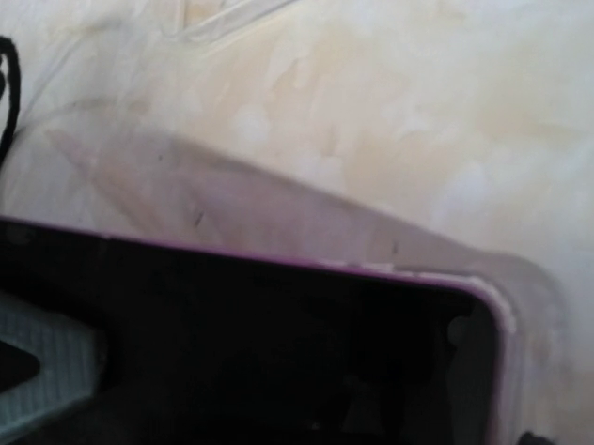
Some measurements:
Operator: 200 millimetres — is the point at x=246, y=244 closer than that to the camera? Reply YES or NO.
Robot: YES
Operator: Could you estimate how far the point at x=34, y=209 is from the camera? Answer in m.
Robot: 0.24 metres
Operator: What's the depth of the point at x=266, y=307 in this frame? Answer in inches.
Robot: 4 inches
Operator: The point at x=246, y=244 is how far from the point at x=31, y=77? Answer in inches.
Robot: 9 inches
